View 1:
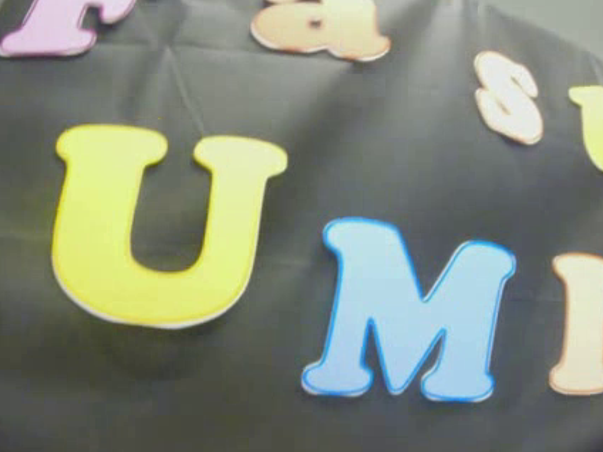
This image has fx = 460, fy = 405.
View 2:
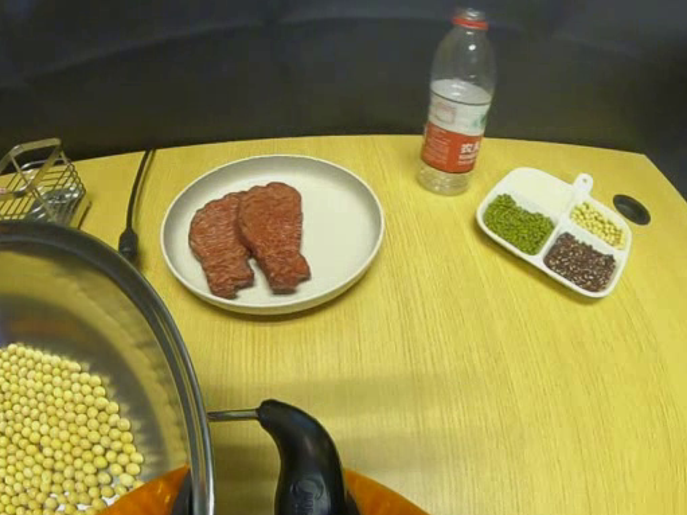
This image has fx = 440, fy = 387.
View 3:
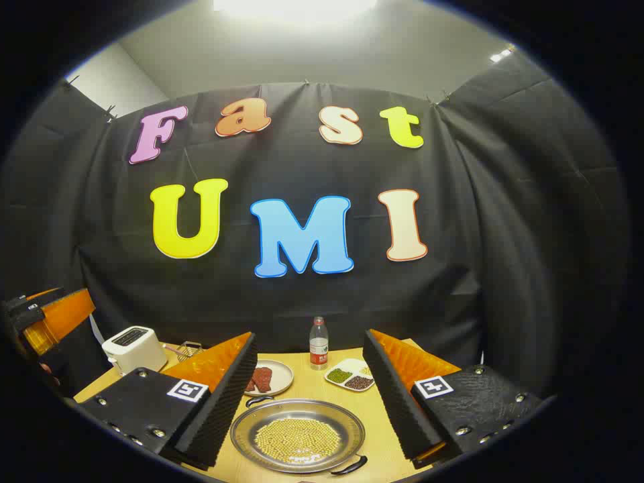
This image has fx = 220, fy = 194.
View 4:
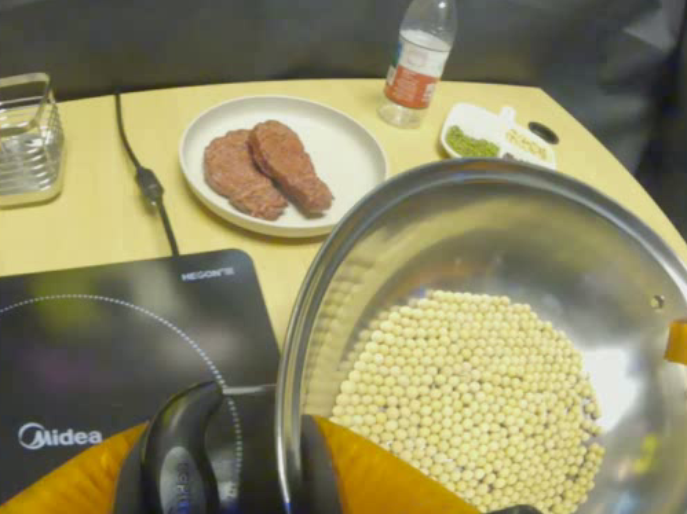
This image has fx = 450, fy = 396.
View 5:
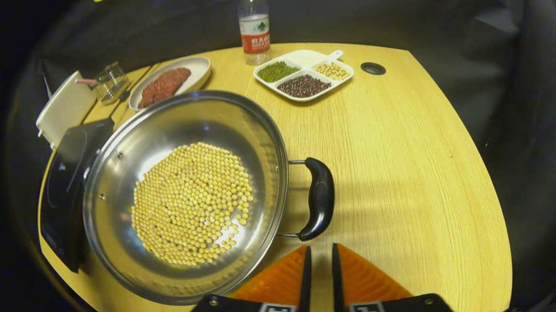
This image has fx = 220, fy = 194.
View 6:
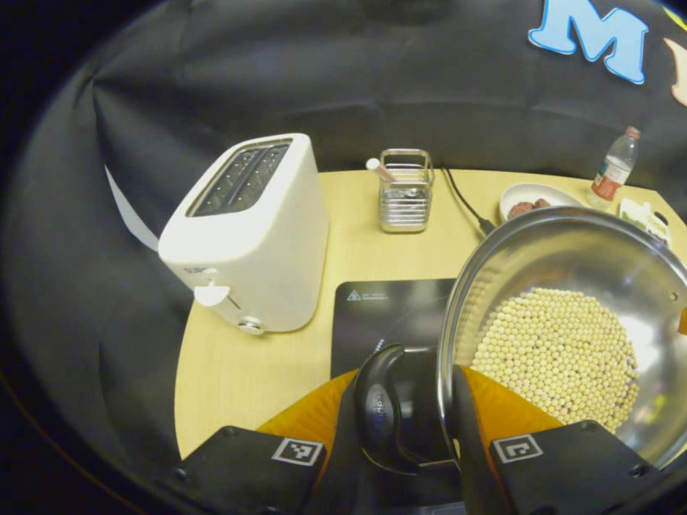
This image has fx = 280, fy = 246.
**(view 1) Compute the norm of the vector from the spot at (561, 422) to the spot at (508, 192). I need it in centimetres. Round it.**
roughly 52 centimeters

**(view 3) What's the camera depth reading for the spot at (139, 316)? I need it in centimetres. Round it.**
roughly 58 centimeters

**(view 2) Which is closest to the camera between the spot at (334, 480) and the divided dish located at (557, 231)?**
the spot at (334, 480)

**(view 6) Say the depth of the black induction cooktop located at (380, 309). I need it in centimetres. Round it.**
roughly 28 centimeters

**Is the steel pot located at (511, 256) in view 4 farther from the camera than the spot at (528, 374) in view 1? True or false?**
false

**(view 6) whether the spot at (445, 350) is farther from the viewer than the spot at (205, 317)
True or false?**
false

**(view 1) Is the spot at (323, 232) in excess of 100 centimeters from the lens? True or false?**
false

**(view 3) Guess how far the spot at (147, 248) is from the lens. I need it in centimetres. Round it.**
roughly 62 centimeters

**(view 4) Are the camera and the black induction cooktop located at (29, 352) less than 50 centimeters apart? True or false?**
true

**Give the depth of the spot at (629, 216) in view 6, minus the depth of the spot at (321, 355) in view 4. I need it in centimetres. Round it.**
14 centimeters

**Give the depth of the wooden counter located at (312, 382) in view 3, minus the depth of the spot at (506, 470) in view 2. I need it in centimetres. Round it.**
26 centimeters

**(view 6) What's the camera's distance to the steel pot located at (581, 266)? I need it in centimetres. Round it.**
roughly 18 centimeters

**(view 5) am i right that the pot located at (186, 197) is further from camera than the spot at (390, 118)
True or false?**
false

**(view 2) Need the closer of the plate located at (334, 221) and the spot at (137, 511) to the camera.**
the spot at (137, 511)

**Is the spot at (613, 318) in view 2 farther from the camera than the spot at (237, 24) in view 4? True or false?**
false

